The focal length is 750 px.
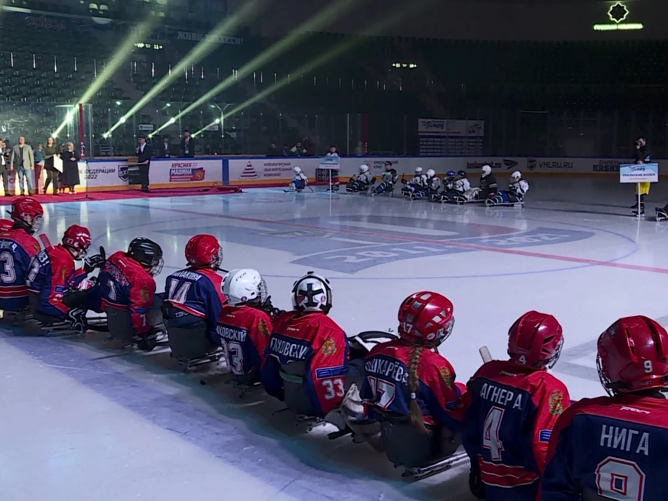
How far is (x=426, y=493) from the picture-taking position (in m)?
3.65

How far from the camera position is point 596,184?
1097 inches

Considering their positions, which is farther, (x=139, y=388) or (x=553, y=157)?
(x=553, y=157)

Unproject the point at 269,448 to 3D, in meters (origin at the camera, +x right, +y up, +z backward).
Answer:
(-0.36, -1.11, -4.20)

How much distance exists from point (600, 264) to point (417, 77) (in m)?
25.8

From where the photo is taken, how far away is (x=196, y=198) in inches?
863

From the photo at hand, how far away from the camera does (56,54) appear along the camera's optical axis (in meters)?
27.2

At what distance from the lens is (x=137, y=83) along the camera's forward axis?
93.5 ft

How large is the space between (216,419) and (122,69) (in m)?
26.0

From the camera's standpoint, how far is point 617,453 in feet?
7.48

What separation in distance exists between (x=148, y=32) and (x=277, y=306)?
25.0 meters

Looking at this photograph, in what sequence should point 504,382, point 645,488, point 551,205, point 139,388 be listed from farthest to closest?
point 551,205 → point 139,388 → point 504,382 → point 645,488

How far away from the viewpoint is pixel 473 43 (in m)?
35.9

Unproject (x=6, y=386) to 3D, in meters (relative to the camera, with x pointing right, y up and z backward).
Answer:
(-2.29, -0.95, -5.31)

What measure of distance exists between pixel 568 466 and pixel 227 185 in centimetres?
2350

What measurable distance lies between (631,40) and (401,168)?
46.9ft

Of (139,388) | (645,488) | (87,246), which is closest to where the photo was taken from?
(645,488)

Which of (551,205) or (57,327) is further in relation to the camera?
(551,205)

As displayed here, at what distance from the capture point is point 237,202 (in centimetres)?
2060

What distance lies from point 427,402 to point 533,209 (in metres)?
16.0

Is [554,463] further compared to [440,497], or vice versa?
[440,497]

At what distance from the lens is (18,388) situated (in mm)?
5256

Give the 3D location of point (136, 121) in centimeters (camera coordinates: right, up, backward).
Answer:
(-669, 436, -2554)
